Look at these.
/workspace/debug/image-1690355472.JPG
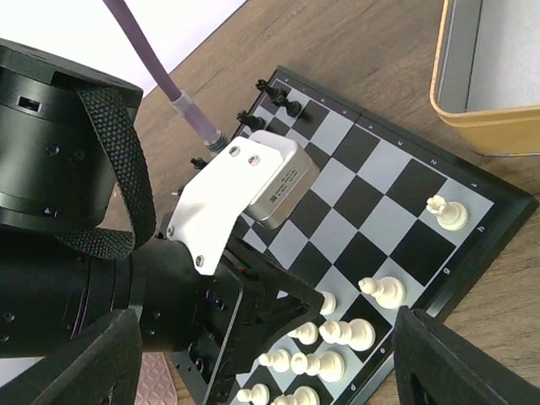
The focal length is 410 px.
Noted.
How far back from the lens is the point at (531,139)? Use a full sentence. Relative to the camera, the point at (531,139) sits at a depth of 0.231 metres.
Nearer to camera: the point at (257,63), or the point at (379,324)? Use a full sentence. In the comparison between the point at (257,63) and the point at (379,324), the closer to the camera is the point at (379,324).
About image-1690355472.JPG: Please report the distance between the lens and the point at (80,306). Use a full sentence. The point at (80,306) has a depth from the camera of 0.166 metres.
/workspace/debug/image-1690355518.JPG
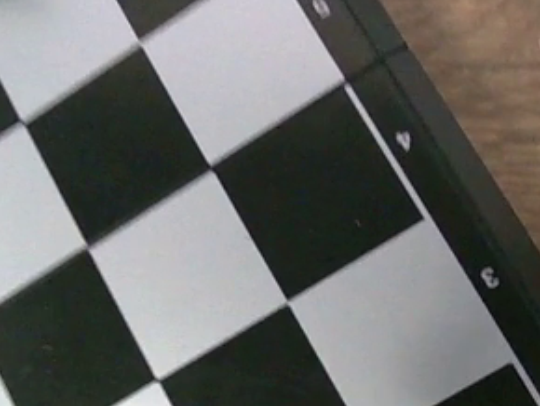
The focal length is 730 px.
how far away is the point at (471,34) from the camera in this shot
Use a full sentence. Relative to the camera, the point at (471,34) sits at a depth of 0.162 metres.
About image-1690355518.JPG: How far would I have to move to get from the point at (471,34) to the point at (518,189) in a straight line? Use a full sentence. The direct distance between the point at (471,34) and the point at (518,189) works out to 0.036 metres.
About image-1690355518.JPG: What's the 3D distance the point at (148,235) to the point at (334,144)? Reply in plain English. Straight-line distance, the point at (148,235) to the point at (334,144): 0.043 metres.
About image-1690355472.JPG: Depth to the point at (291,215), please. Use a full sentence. The estimated depth of the point at (291,215) from the camera is 0.351 metres.
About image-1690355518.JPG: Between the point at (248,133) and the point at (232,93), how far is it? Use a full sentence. The segment joining the point at (232,93) and the point at (248,133) has a length of 0.009 metres.
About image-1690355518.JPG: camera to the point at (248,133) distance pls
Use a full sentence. Measured from the camera, the point at (248,133) is 0.153 metres away.
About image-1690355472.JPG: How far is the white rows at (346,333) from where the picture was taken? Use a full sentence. The distance between the lens and the white rows at (346,333) is 0.251 metres.
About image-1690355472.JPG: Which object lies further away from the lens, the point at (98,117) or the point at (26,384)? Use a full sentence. Of the point at (98,117) and the point at (26,384), the more distant from the viewpoint is the point at (98,117).
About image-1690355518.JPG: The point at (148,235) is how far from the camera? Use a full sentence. By my estimate, the point at (148,235) is 0.154 metres from the camera.
